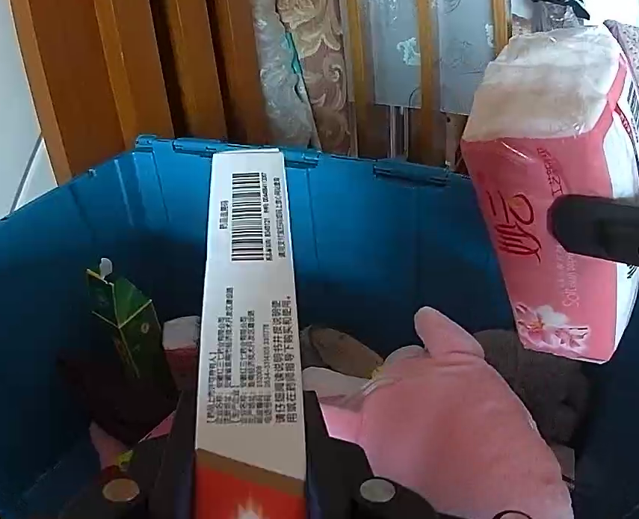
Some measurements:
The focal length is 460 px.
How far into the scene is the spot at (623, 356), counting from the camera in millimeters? 312
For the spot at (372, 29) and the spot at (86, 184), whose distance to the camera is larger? spot at (372, 29)
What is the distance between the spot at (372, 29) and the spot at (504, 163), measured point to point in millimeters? 1308
